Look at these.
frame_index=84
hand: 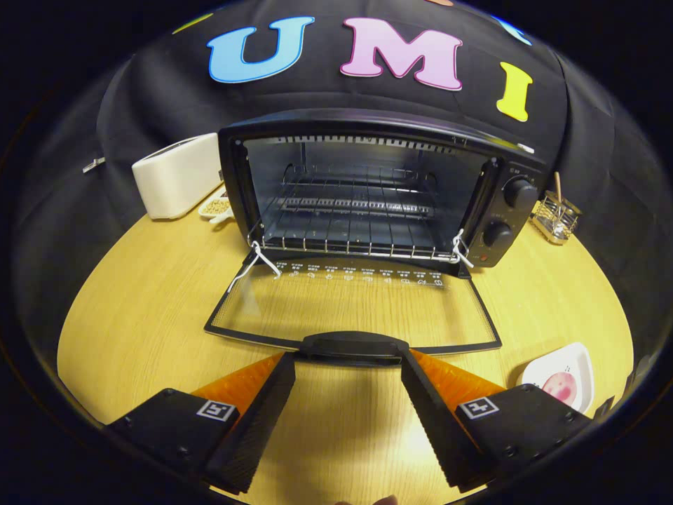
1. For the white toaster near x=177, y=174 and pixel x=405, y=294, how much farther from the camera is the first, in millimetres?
79 millimeters
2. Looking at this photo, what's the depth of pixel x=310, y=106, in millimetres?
520 millimeters
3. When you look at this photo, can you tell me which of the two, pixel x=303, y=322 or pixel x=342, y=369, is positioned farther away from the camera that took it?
pixel x=303, y=322
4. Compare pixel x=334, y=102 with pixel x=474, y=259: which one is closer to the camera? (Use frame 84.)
pixel x=474, y=259
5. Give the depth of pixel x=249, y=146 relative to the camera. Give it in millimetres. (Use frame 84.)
191 millimeters
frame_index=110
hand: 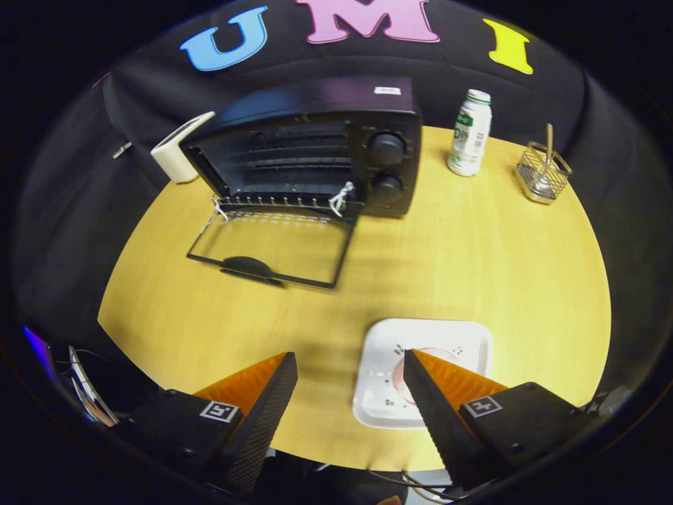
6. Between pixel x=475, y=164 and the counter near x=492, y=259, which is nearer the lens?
the counter near x=492, y=259
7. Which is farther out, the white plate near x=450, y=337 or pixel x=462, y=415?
the white plate near x=450, y=337
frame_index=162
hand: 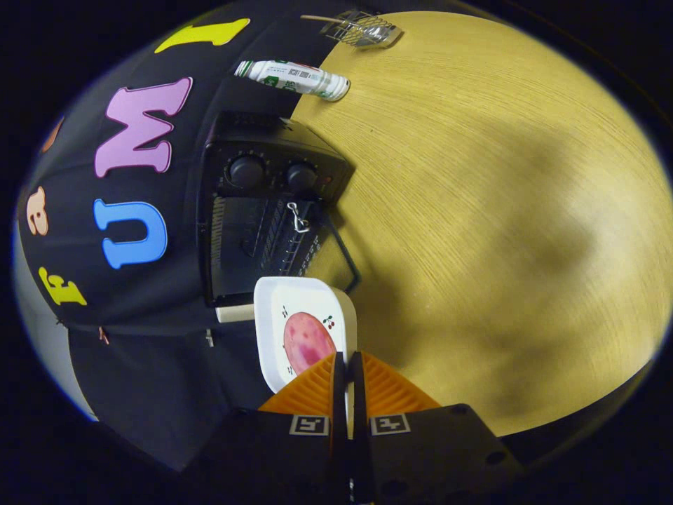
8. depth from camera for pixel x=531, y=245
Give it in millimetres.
132 millimeters
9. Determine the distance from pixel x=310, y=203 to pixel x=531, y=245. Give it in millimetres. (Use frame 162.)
265 millimeters
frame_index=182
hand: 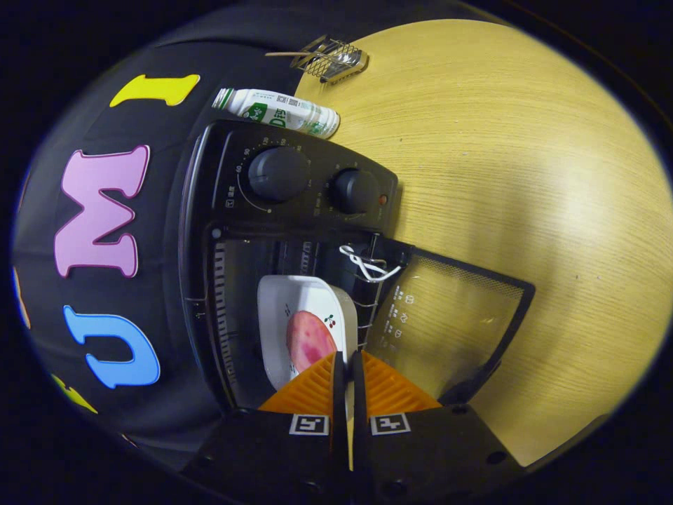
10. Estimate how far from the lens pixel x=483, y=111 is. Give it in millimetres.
149 millimeters
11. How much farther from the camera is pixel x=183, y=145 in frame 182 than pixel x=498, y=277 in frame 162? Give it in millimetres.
287 millimeters
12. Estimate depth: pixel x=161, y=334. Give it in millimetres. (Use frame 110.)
319 millimeters
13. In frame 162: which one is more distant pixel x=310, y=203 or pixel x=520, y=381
pixel x=310, y=203
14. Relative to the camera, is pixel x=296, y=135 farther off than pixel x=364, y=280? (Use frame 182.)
no
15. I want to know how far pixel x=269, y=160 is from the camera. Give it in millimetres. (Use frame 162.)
227 millimeters
